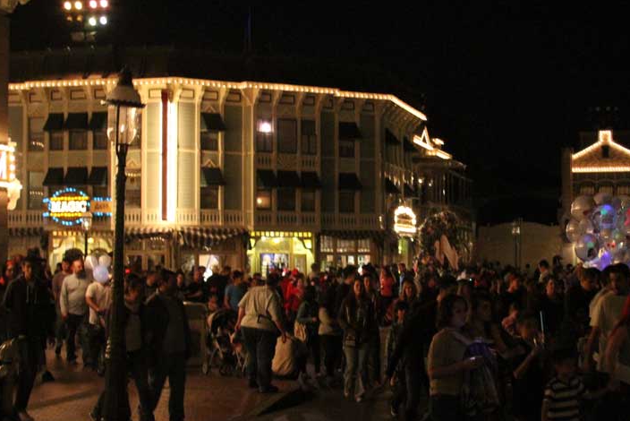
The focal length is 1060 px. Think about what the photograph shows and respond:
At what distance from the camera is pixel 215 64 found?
45.5 metres

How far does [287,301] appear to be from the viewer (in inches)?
834

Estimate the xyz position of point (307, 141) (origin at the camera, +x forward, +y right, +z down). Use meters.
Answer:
(47.03, -0.33, -3.02)

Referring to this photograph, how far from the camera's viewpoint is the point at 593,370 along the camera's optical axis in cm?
974

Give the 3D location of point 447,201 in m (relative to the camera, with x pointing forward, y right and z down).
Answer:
(61.71, 7.76, -0.50)

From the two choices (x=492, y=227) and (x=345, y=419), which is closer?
(x=345, y=419)

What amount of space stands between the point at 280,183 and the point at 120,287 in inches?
1339

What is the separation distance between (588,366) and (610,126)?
201 feet

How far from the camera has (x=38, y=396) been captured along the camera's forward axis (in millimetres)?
14702

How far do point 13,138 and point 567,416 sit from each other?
1601 inches

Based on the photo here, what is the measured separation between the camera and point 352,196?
158 feet

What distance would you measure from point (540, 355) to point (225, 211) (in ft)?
120

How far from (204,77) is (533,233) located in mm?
30559

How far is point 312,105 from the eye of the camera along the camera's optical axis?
47084 mm

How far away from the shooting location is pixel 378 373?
16576 mm

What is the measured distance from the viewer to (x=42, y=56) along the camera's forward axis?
151 ft

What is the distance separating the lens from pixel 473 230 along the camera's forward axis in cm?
6712

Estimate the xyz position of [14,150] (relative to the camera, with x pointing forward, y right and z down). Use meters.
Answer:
(20.27, -5.63, -1.11)

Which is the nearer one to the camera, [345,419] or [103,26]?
[345,419]

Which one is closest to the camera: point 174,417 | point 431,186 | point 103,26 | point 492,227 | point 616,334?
point 616,334

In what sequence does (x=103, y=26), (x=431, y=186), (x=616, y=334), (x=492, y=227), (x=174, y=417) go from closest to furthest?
(x=616, y=334), (x=174, y=417), (x=103, y=26), (x=431, y=186), (x=492, y=227)

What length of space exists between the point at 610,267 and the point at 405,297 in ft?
18.1

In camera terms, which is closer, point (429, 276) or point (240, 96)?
point (429, 276)
